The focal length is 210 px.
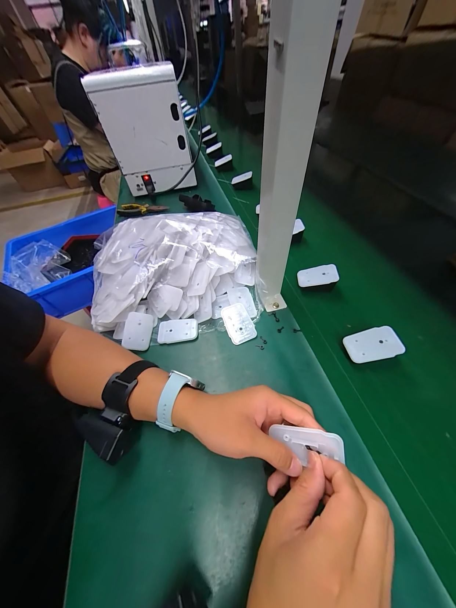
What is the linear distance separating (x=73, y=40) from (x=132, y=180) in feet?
3.093

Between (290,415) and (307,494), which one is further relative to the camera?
(290,415)

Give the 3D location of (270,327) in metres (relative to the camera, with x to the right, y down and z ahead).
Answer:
(0.074, 0.040, 0.354)

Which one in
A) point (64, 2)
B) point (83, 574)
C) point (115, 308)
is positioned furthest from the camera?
point (64, 2)

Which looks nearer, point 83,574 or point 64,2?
point 83,574

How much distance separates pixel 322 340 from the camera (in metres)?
0.348

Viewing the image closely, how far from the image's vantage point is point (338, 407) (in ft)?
0.906

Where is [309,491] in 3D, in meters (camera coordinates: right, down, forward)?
(0.068, 0.157, 0.172)

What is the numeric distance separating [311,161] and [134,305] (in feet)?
4.512

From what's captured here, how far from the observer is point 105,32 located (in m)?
0.842

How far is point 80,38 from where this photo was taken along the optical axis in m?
0.909

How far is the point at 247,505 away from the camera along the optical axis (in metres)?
0.229

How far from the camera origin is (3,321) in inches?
9.06

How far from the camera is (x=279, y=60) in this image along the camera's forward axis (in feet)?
0.538

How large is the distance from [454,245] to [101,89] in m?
0.940

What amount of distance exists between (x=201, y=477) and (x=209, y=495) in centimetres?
1.9

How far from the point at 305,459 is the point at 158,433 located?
185 mm

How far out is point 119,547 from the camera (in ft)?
0.717

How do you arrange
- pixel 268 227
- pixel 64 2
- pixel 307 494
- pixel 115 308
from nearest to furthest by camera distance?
pixel 307 494 → pixel 115 308 → pixel 268 227 → pixel 64 2

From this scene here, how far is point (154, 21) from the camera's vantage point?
1545 millimetres

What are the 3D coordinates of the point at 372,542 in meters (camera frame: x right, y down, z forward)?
(0.096, 0.158, 0.136)

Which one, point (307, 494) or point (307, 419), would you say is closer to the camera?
point (307, 494)

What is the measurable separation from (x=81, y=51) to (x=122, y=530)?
66.88 inches
